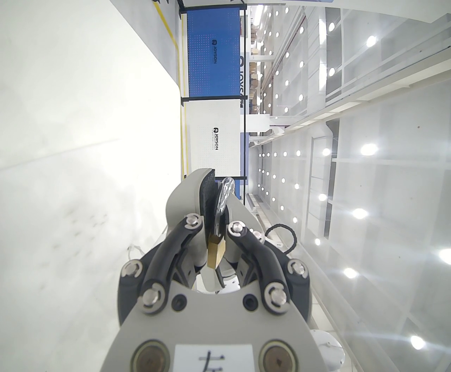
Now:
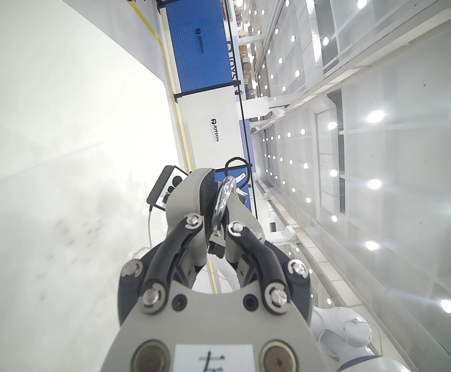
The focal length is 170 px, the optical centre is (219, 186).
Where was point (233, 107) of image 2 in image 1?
[236, 119]
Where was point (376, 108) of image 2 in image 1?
[370, 142]
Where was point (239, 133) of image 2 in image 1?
[238, 145]
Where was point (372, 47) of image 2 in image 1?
[375, 84]
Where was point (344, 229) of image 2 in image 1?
[326, 253]
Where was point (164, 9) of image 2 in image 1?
[185, 15]
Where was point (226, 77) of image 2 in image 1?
[234, 90]
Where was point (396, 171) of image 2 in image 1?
[382, 204]
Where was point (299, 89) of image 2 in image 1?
[300, 113]
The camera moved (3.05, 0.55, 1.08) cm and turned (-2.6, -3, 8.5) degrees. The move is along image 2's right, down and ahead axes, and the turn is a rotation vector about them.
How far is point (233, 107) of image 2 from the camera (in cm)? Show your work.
Match in image 1: (236, 119)
Lens distortion: small
Corrected for the turn = (236, 119) rotated by (2.6, 3, -8.5) degrees = (234, 107)
Parallax in x = 234 - 233 = 1 px, too small to triangulate
Estimated depth ≈ 250.1 cm
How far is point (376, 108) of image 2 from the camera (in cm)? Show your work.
Match in image 1: (370, 142)
Lens distortion: too large to triangulate
Estimated depth ≈ 336.8 cm
